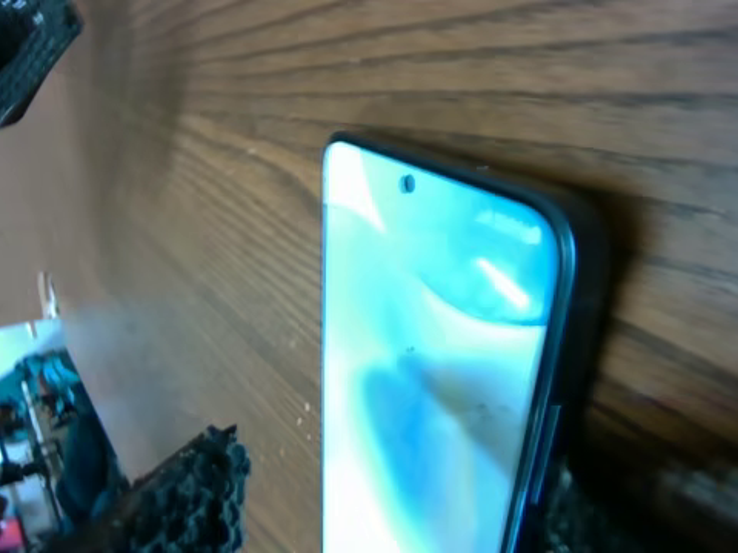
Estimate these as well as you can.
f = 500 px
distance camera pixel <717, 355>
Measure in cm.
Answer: It's roughly 7 cm from the lens.
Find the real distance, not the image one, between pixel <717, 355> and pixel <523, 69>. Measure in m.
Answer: The distance is about 0.05 m.
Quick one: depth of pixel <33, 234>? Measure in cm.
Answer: 74 cm or so.
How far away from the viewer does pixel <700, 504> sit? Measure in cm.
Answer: 7 cm, roughly.
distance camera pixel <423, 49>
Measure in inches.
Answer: It's about 4 in away.
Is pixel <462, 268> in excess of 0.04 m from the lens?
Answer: yes
